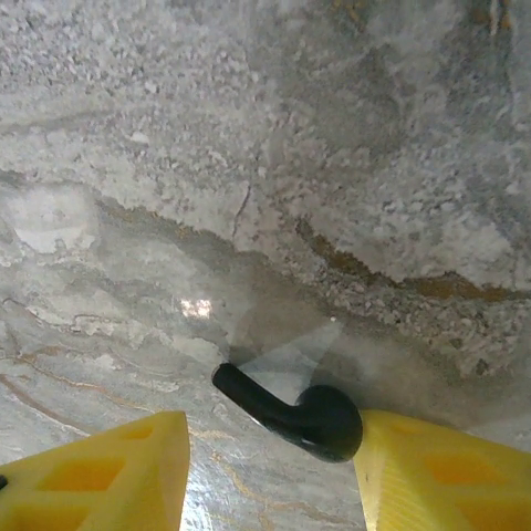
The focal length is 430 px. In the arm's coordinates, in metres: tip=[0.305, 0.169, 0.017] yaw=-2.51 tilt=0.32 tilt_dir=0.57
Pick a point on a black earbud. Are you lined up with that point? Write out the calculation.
Black earbud: at (323, 425)
Spot straight below the gripper: (279, 412)
Gap right in the picture ≈ 0.012 m
Gap up in the picture ≈ 0.008 m, ignoring height (the point only appears below the landing spot because of the viewpoint)
Picture right, in the arm's axes = (cos(yaw), sin(yaw)) = (cos(-2.51), sin(-2.51)) = (-0.807, -0.590)
Picture up, in the arm's axes = (-sin(yaw), cos(yaw)) = (0.590, -0.807)
Move = gap right * picture right + gap up * picture up = 0.012 * (-0.807, -0.590) + 0.008 * (0.590, -0.807) = (-0.005, -0.014) m
Target = tip + move = (0.305, 0.169) + (-0.005, -0.014) = (0.300, 0.155) m
Length of the move = sqrt((-0.005)^2 + (-0.014)^2) = 0.015 m
Lined up (within 0.02 m)? 0.015 < 0.02, so yes
